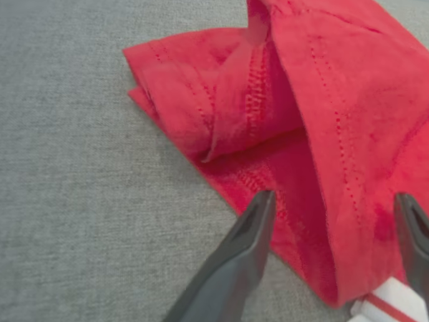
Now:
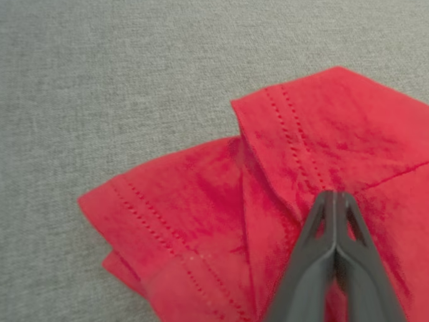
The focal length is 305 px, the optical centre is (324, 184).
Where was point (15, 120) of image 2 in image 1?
[92, 16]
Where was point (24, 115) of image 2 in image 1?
[99, 15]
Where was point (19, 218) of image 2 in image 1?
[77, 66]
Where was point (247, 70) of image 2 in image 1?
hidden
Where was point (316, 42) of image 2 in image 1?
hidden
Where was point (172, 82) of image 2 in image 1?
[210, 15]
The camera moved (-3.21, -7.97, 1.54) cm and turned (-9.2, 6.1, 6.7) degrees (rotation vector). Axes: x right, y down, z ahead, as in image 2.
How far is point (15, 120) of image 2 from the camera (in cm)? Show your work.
Match in image 1: (92, 16)
Lens distortion: too large to triangulate
Estimated depth ≈ 12.7 cm
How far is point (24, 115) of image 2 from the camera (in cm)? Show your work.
Match in image 1: (99, 15)
Lens distortion: too large to triangulate
Estimated depth ≈ 12.9 cm
